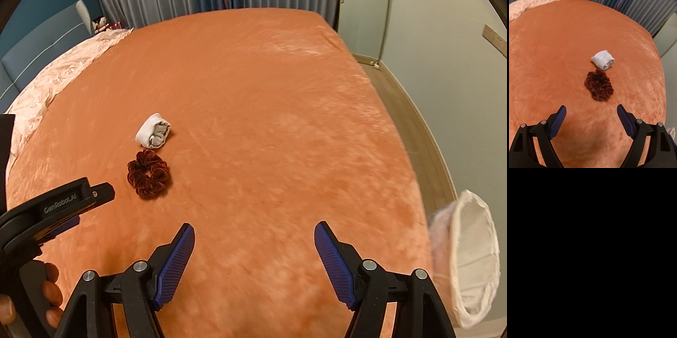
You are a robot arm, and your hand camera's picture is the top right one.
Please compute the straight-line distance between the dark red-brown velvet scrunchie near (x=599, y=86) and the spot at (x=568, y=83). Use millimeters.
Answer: 81 mm
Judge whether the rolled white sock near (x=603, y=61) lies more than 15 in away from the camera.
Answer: no
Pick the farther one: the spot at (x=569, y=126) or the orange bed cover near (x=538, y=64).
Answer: the orange bed cover near (x=538, y=64)
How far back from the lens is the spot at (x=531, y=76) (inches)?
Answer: 7 in
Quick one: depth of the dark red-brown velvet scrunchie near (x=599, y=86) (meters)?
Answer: 0.20 m
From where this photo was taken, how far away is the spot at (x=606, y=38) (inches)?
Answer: 13 in
